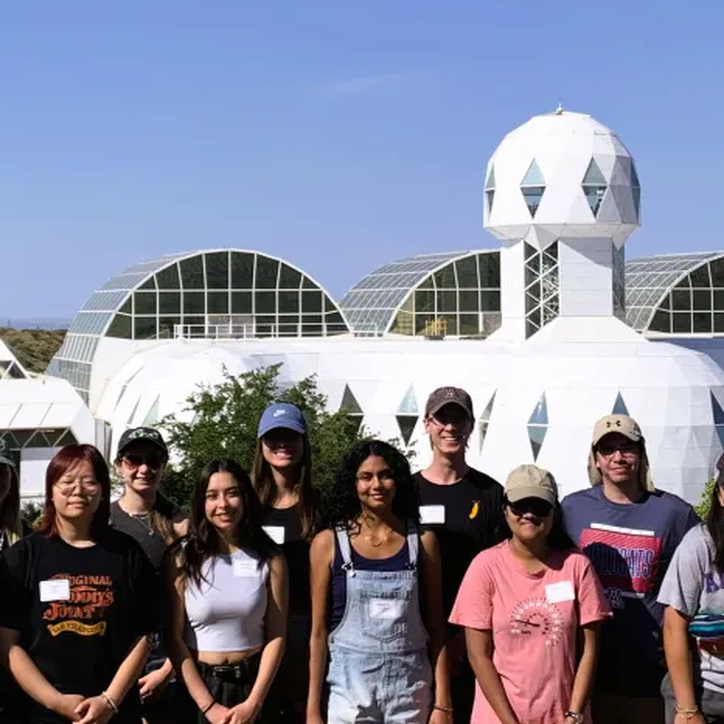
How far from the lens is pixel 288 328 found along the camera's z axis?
145ft

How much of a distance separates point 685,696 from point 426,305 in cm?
4039

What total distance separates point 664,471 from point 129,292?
18.7 meters

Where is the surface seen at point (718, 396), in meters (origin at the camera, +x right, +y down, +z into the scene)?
(7.61, 0.73, 30.63)

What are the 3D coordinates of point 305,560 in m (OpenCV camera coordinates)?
(-0.26, 0.91, 6.77)

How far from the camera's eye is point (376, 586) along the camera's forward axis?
21.4ft

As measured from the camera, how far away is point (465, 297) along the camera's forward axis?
46662 millimetres

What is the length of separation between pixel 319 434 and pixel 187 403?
410cm

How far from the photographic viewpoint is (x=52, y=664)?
6314 millimetres

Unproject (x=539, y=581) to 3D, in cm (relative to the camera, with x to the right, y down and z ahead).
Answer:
(79, 97, 646)

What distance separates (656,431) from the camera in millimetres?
29716

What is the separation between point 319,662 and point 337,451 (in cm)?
2356

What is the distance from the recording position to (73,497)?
6.19m

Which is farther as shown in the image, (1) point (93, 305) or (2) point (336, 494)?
(1) point (93, 305)

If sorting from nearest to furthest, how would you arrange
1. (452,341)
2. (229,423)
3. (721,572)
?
(721,572) → (229,423) → (452,341)

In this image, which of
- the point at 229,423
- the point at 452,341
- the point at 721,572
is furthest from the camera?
the point at 452,341

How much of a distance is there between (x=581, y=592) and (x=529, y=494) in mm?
510

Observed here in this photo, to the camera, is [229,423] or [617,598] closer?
[617,598]

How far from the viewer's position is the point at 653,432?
29500 millimetres

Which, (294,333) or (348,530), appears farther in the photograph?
(294,333)

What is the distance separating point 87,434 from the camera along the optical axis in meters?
34.3

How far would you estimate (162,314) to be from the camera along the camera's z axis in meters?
42.7

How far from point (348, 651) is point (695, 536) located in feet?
5.34
